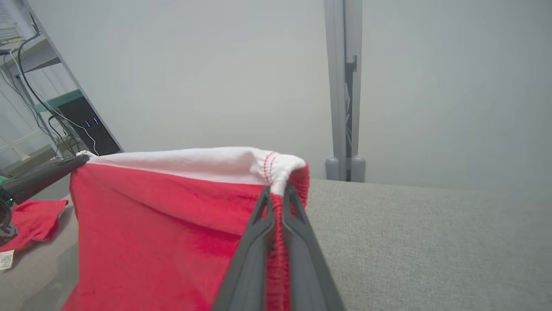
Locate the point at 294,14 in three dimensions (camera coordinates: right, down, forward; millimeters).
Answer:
(42, -335, 444)

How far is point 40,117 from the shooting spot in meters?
1.377

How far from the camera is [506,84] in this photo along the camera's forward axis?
38.5 centimetres

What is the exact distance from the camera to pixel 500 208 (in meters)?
0.253

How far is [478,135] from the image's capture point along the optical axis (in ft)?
1.502

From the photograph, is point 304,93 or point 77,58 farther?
point 77,58

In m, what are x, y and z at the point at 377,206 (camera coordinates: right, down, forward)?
(0.141, 0.046, 0.291)

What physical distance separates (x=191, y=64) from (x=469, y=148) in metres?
0.748

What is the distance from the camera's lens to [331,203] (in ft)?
1.020

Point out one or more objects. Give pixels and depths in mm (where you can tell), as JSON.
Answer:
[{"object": "desk", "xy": [431, 242], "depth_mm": 231}, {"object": "garment", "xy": [150, 224]}]

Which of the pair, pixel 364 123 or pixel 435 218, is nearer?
pixel 435 218

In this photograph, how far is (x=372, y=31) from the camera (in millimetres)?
421

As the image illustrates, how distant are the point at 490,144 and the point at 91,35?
1.159m

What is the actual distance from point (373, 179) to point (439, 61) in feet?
1.079

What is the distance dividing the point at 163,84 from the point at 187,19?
0.774ft

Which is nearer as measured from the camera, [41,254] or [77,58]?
[41,254]

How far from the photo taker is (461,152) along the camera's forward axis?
0.494 m

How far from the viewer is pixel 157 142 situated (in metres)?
0.878
